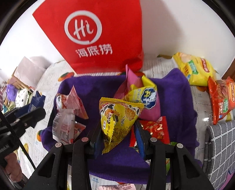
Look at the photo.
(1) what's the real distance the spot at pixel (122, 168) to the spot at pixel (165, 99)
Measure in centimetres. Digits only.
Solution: 17.2
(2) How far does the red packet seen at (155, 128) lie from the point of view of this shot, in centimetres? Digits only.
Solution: 13.9
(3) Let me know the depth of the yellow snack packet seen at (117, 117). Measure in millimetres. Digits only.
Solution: 83
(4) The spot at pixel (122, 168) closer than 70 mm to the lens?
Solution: No.
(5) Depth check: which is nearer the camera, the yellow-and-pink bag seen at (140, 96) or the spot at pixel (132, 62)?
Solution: yellow-and-pink bag seen at (140, 96)
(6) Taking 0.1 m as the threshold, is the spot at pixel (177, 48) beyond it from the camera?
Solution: Yes.
